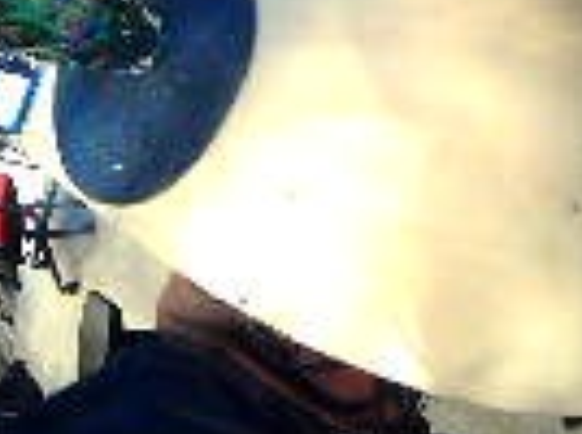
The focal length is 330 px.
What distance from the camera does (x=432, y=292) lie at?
8.54 inches

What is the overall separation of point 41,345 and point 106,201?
192.3cm

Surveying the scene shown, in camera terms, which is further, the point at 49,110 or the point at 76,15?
the point at 49,110

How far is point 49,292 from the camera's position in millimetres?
1580

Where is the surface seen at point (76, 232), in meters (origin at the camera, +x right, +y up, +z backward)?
(-0.951, -0.142, -1.406)

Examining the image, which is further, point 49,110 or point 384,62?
point 49,110

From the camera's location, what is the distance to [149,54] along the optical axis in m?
0.287

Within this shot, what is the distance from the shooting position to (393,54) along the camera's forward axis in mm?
213

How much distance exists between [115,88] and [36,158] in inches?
8.89

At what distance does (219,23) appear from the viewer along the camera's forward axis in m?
0.265

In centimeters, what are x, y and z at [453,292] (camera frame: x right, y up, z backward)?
(9.8, -5.2, -21.1)

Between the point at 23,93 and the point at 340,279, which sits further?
the point at 23,93

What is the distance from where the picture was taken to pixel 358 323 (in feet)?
0.775

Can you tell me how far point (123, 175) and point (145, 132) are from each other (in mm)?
53

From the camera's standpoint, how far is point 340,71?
0.228m

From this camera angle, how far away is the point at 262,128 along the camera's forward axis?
0.840ft

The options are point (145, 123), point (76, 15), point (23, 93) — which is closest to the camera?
point (76, 15)

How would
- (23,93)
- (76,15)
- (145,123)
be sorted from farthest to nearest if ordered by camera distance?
(23,93)
(145,123)
(76,15)

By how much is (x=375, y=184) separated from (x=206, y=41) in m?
0.194

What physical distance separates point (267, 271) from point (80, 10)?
0.249 m

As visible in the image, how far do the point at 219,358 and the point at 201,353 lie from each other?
0.026 meters

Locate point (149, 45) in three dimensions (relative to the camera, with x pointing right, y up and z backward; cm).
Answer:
(-13.7, 16.2, -27.9)

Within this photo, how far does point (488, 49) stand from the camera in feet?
0.616
